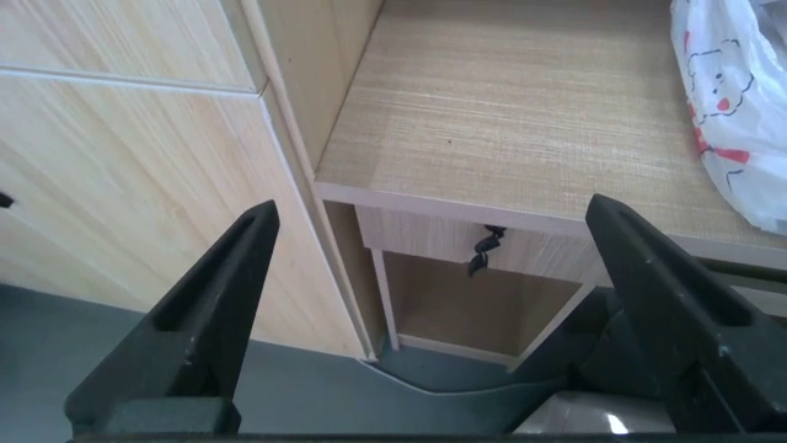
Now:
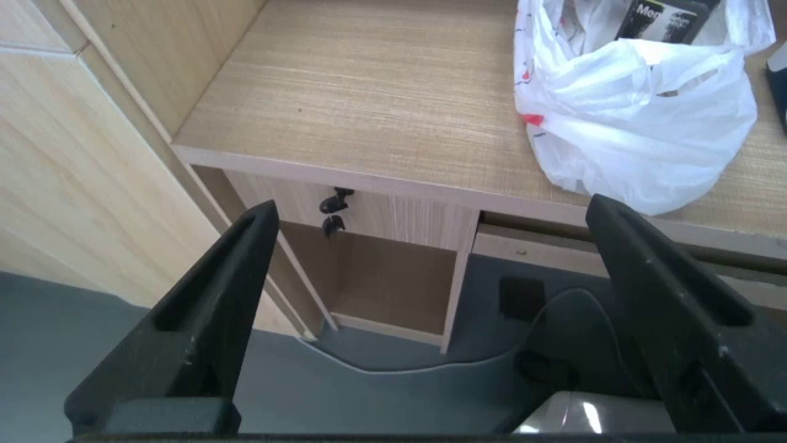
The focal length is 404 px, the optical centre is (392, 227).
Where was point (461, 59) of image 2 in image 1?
[608, 83]
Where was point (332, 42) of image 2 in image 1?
[462, 64]
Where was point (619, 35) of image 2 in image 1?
out of view
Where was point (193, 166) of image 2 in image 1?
[325, 202]
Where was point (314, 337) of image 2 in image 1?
[375, 358]
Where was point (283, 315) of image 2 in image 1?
[358, 340]
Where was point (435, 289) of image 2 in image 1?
[504, 308]
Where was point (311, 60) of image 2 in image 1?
[445, 85]
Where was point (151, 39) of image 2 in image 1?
[311, 70]
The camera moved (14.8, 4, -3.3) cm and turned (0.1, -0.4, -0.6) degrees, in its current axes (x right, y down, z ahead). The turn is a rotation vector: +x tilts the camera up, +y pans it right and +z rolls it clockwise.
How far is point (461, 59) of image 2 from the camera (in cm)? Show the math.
Same point in image 1: (608, 83)
Lens distortion: small
Corrected for the turn = (608, 83) rotated by (-0.1, 0.4, 0.6) degrees = (613, 86)
Parallax in x = 613 − 461 = 152 px
Pixels from centre = 613 − 392 = 221 px
Depth = (focal length × move right − pixels from centre × move ahead) / parallax = (404 × 14.8 − 221 × (-3.3)) / 152 = (5979.2 − (-729.3)) / 152 = 6708.5 / 152 = 44.1 cm
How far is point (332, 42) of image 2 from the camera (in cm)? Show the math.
Same point in image 1: (462, 64)
Lens distortion: small
Corrected for the turn = (462, 64) rotated by (-0.1, 0.4, 0.6) degrees = (467, 65)
Parallax in x = 467 − 332 = 135 px
Pixels from centre = 467 − 392 = 75 px
Depth = (focal length × move right − pixels from centre × move ahead) / parallax = (404 × 14.8 − 75 × (-3.3)) / 135 = (5979.2 − (-247.5)) / 135 = 6226.7 / 135 = 46.1 cm
